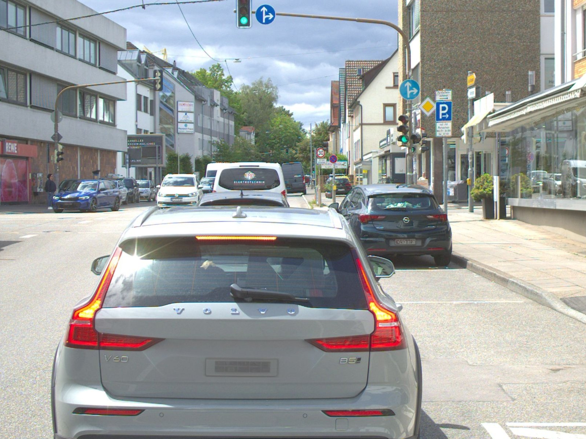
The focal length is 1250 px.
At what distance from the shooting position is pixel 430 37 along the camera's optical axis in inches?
2093

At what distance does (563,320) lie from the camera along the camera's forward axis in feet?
48.2

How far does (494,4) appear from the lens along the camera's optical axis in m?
52.9

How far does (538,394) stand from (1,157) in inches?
2202

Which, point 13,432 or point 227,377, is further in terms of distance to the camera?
point 13,432

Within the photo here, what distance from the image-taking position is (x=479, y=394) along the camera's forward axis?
9.71m

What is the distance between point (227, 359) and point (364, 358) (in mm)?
625

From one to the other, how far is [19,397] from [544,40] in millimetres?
46145

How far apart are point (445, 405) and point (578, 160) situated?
72.5 feet

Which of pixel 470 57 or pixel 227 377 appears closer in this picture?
pixel 227 377

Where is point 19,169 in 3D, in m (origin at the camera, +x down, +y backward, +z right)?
(-2.59, -64.84, -14.16)

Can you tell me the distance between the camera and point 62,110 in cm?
7218

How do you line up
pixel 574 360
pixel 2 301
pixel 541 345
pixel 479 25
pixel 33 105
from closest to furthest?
pixel 574 360 → pixel 541 345 → pixel 2 301 → pixel 479 25 → pixel 33 105

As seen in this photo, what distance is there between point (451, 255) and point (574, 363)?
35.1ft

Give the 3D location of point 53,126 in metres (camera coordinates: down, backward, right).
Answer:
(-5.10, -68.62, -13.13)

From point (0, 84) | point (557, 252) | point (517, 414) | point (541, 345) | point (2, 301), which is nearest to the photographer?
point (517, 414)

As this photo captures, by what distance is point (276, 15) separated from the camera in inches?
1421

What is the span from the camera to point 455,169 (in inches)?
2120

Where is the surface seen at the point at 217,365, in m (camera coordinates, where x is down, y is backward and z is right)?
(0.67, -5.75, -0.34)

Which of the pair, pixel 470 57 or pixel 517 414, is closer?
pixel 517 414

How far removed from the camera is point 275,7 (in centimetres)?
3609

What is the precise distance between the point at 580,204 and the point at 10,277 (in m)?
11.8

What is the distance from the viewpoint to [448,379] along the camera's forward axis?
10574 millimetres
